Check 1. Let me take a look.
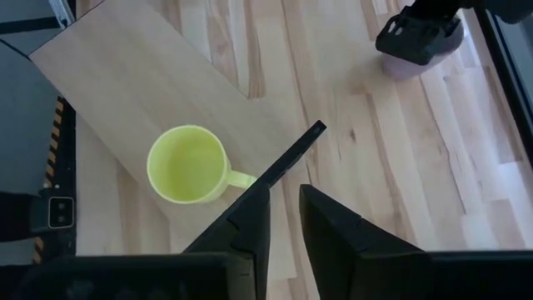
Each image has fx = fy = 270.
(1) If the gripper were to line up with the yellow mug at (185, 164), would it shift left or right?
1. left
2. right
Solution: 1
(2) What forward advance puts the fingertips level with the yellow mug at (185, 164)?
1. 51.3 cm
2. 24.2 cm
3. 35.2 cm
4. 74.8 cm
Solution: 2
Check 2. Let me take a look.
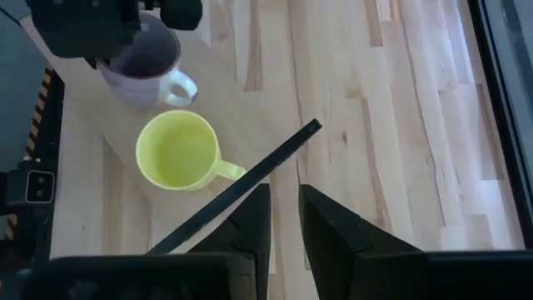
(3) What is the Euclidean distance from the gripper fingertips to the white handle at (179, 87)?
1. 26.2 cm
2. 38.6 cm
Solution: 1
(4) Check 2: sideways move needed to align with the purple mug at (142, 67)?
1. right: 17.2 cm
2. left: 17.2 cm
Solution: 2
